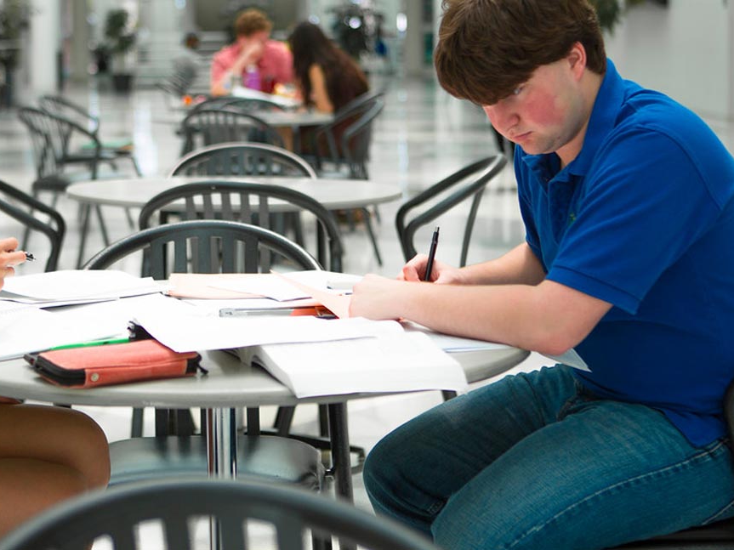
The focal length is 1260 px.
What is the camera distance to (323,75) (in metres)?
7.41

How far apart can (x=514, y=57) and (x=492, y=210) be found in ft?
21.6

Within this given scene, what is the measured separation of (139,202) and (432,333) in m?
1.93

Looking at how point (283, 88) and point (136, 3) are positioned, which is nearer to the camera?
point (283, 88)

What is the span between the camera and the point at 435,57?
5.96ft

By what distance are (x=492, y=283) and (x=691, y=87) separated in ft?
47.2

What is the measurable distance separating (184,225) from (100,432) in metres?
0.67

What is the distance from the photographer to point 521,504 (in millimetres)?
1704

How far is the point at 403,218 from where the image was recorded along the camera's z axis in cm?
375

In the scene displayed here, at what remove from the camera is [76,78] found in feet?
89.8

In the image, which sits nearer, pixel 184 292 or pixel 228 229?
pixel 184 292

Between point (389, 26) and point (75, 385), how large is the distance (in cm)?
3108

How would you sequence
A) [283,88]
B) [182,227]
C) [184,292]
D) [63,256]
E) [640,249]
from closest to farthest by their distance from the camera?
1. [640,249]
2. [184,292]
3. [182,227]
4. [63,256]
5. [283,88]

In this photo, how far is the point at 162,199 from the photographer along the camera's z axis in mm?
3266

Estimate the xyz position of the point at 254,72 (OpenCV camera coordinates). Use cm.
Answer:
(-80, -144, 898)

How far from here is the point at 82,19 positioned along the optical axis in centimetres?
2706

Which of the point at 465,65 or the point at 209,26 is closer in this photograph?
the point at 465,65

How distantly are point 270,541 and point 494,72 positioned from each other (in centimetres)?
141

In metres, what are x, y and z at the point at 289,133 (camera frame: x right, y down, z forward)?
(-0.47, -0.86, 7.64)

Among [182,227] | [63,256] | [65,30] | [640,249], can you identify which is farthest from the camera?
[65,30]

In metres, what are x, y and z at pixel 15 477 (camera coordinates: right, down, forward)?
(-0.50, 0.29, 1.78)

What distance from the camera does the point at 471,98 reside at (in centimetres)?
181

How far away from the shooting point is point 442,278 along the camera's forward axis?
209 cm
